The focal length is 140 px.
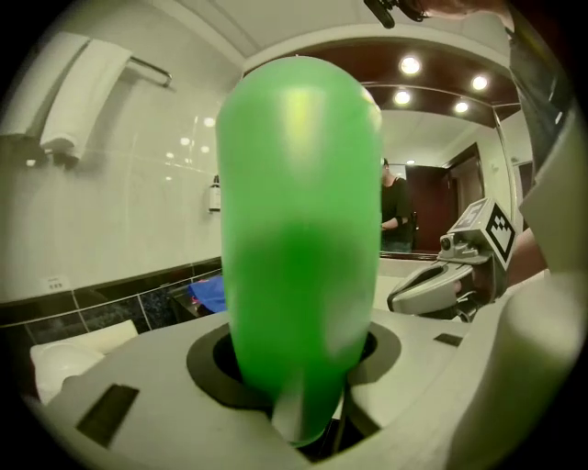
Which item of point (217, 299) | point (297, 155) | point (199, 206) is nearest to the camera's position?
point (297, 155)

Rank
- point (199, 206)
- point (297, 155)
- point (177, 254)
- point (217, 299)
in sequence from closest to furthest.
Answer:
1. point (297, 155)
2. point (217, 299)
3. point (177, 254)
4. point (199, 206)

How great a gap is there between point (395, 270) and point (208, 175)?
3.434 feet

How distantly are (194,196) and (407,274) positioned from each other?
1.09 m

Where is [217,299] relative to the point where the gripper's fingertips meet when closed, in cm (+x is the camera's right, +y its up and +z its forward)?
(-24.4, -17.0, 26.6)

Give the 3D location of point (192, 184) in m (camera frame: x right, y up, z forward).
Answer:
(-0.428, 0.190, 0.503)

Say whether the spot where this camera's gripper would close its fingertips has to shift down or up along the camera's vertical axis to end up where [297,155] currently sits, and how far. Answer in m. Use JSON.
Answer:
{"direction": "up", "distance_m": 0.077}

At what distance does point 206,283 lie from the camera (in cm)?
41.0

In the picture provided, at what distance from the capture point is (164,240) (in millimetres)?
411

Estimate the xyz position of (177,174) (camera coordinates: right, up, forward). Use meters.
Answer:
(-0.457, 0.217, 0.437)

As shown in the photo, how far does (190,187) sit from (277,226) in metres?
0.65

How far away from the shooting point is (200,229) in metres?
0.56

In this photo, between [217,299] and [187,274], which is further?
[187,274]

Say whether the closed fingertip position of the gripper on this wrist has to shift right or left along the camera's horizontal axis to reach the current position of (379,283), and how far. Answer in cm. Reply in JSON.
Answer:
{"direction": "right", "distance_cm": 40.2}

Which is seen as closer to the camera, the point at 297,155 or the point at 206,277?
the point at 297,155

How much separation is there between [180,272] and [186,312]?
0.18m

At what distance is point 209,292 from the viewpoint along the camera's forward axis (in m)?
0.39

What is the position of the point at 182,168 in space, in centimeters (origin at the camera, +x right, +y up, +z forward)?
(-45.0, 24.9, 45.1)

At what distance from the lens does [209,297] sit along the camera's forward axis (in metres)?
0.37

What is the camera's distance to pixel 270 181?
4.3 cm

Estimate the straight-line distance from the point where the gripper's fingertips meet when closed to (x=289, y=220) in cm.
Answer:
8.8

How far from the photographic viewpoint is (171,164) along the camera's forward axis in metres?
0.41

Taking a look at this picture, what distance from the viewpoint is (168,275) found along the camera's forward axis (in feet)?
1.36

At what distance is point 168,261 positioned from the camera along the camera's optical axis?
0.42m

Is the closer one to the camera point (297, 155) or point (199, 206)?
point (297, 155)

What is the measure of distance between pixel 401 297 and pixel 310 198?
6.64 inches

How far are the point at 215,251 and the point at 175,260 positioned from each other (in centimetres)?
19.9
